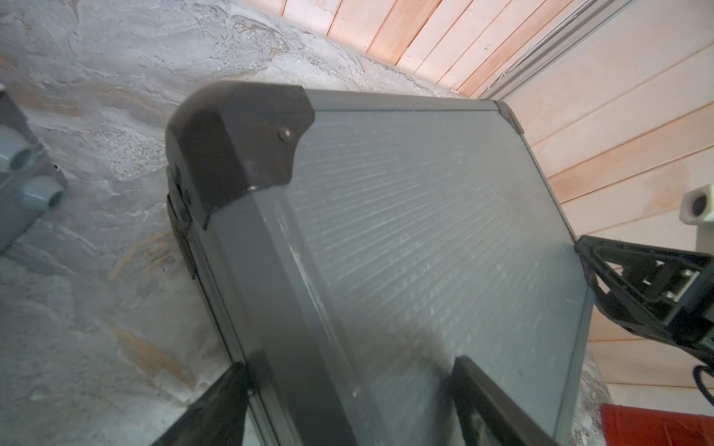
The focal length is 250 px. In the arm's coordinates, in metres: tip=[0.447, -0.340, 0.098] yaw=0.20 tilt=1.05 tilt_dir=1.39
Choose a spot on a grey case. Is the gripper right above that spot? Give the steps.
Grey case: pixel (425, 239)
Going straight down, the gripper lands at: (351, 368)
Offset right in the image ≈ 0.024 m
Offset up in the image ≈ 0.048 m
Image right, in the arm's axes = (cos(yaw), sin(yaw)) = (cos(0.20), sin(0.20)) = (0.980, 0.199)
Image up, in the arm's axes = (-sin(yaw), cos(yaw)) = (-0.199, 0.980)
Move = offset right × image right + offset up × image up = 0.024 × (0.980, 0.199) + 0.048 × (-0.199, 0.980) = (0.014, 0.052) m
Goal = tip + move = (0.447, -0.340) + (0.014, 0.052) = (0.461, -0.288) m
Length of the move = √(0.014² + 0.052²) = 0.054 m
Lined up (within 0.02 m)? 0.054 ≥ 0.02, so no
